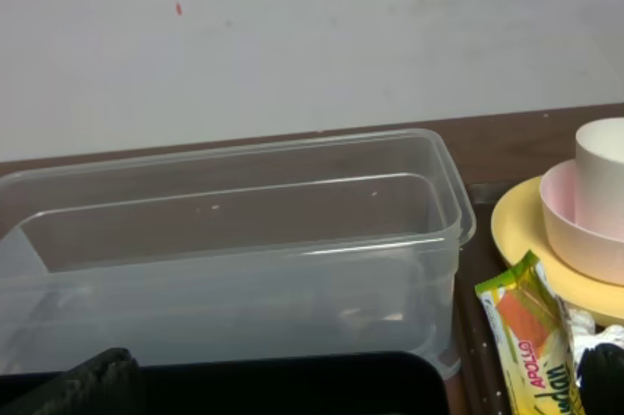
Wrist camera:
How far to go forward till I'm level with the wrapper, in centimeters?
12.7 centimeters
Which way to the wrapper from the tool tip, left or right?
right
